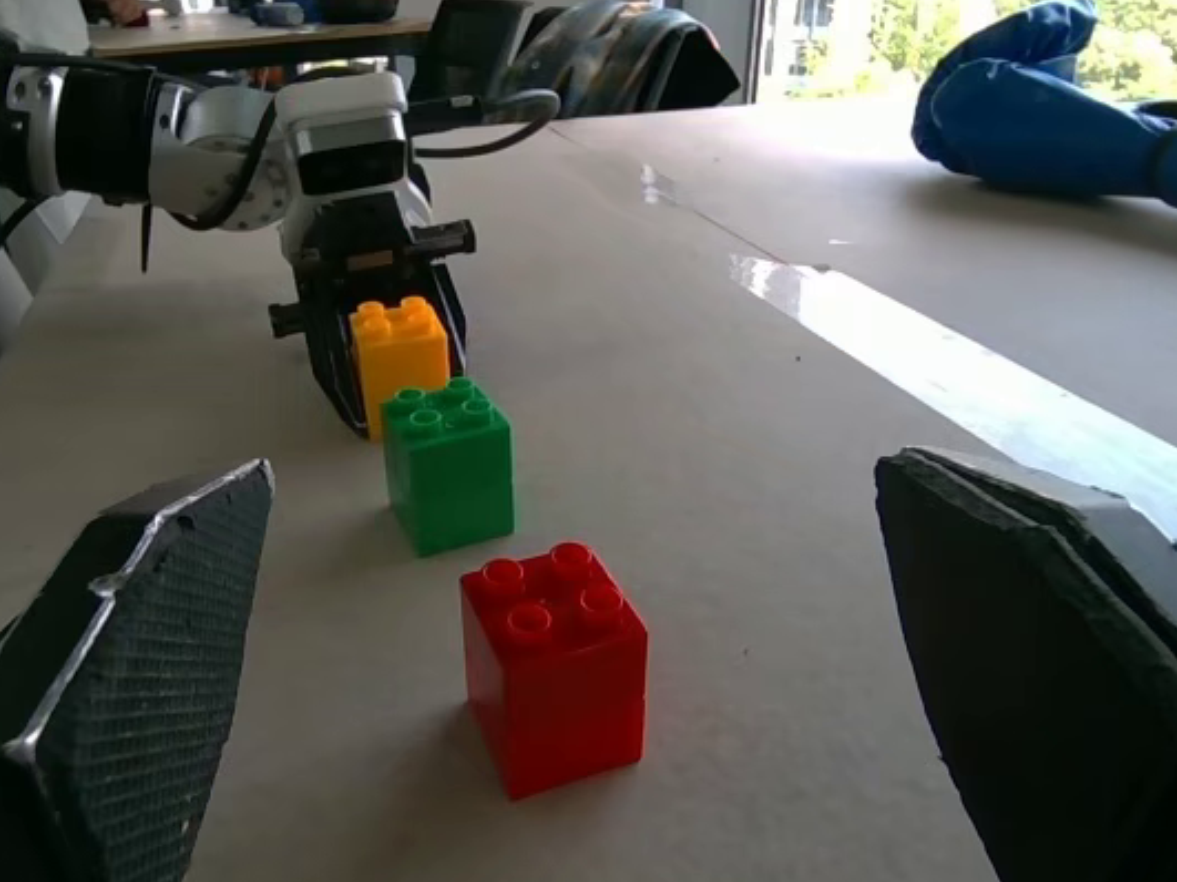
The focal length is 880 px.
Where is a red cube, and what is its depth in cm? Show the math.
Location: (557, 663)
Endpoints: (523, 560), (590, 775)
Size in the image = √((590 − 523)² + (775 − 560)²) = 225 px
Actual size ≈ 4.7 cm
Distance from the camera = focal length × actual size ÷ size in the image = 880 × 4.7 ÷ 225 = 18.4 cm
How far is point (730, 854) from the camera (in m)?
0.167
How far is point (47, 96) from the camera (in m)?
0.387
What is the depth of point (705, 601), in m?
0.231
